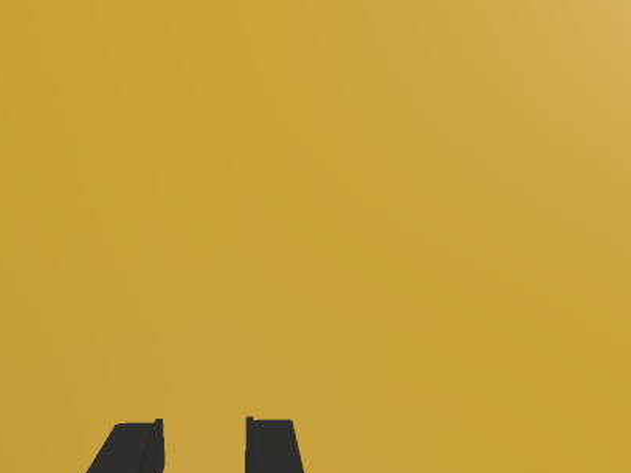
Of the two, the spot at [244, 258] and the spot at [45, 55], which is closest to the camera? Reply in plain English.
Looking at the spot at [244, 258] and the spot at [45, 55], the camera sits closer to the spot at [45, 55].

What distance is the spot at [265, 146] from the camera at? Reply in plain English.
The camera sees the spot at [265, 146] at a depth of 191mm.

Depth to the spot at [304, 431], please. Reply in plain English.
From where the picture was taken, the spot at [304, 431] is about 234mm away.

